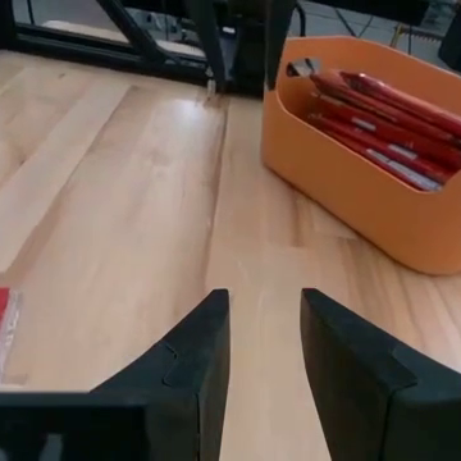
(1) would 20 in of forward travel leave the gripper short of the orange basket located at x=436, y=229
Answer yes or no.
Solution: No.
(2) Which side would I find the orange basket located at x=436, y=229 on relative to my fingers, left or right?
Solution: Right.
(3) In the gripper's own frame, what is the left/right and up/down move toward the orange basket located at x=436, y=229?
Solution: 5.9 in to the right, then 2.2 in down.
